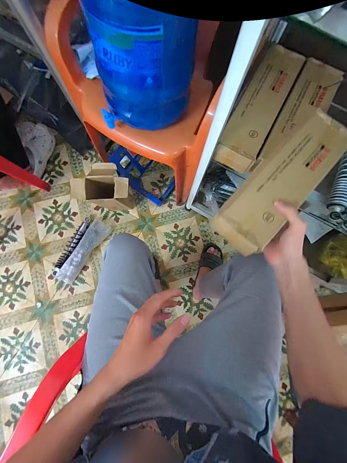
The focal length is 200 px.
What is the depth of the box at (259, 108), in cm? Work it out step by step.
Opposite edges: (286, 48), (227, 167)
Physical size ≈ 36.2 cm
Apparent size = √((286 − 227)² + (167 − 48)²) = 133 px
Depth = focal length × physical size ÷ apparent size = 200 × 36.2 ÷ 133 = 54.4 cm
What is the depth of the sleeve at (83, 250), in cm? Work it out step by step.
Opposite edges: (102, 221), (57, 280)
Physical size ≈ 35.5 cm
Apparent size = √((102 − 57)² + (280 − 221)²) = 74 px
Depth = focal length × physical size ÷ apparent size = 200 × 35.5 ÷ 74 = 95.9 cm
